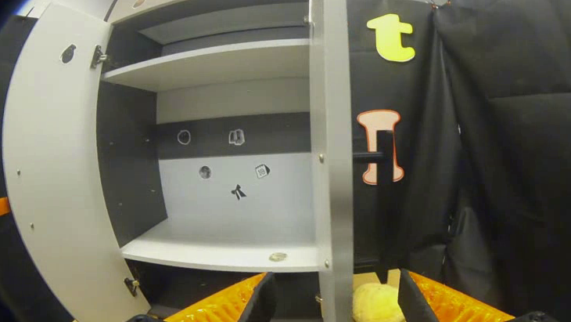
How far from the camera would you say the yellow plush ball near column 375, row 305 is?
1: 92.2 cm
2: 27.5 cm
3: 50.3 cm
4: 15.0 cm
3: 50.3 cm
How far from the camera would you say the spot at pixel column 522, row 234 is?
1: 44.2 cm
2: 28.1 cm
1: 44.2 cm
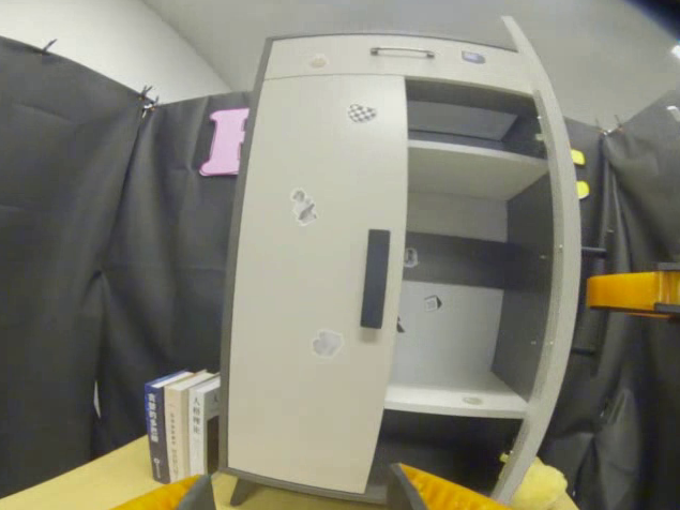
How far from the camera would you say the pale grey shoe cabinet near column 310, row 59 is?
1: 56.9 cm
2: 91.8 cm
1: 56.9 cm
How far from the camera would you say the spot at pixel column 229, row 488 is?
1: 55.0 cm
2: 121.0 cm
1: 55.0 cm
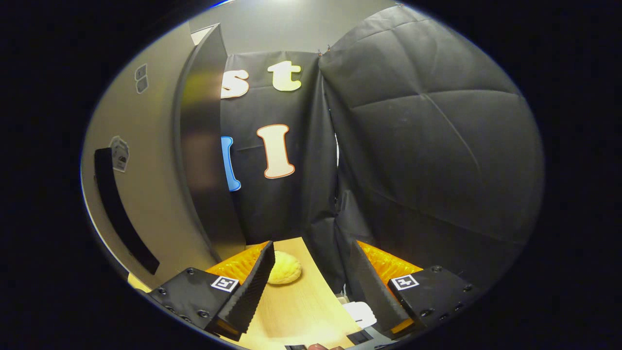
How far from the camera would you say the bun near column 284, row 271 is?
1: 45.1 cm
2: 29.7 cm
3: 19.6 cm
1: 45.1 cm
How far from the camera would you say the spot at pixel column 352, row 274 is?
1: 79.7 cm
2: 36.9 cm
3: 54.2 cm
1: 79.7 cm
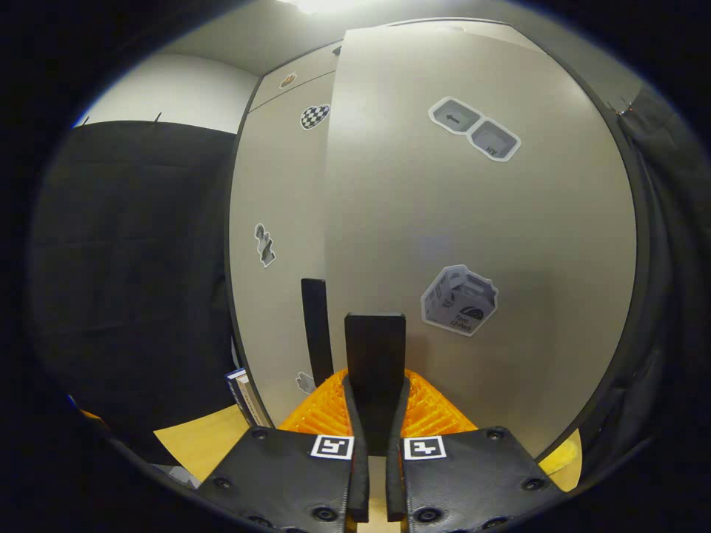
How far from the camera would you say the spot at pixel column 209, row 320 is?
1: 69.3 cm
2: 98.0 cm
2: 98.0 cm
How far from the camera would you say the handle near column 375, row 355 is?
1: 23.1 cm
2: 49.1 cm
3: 104.5 cm
4: 10.8 cm
4: 10.8 cm
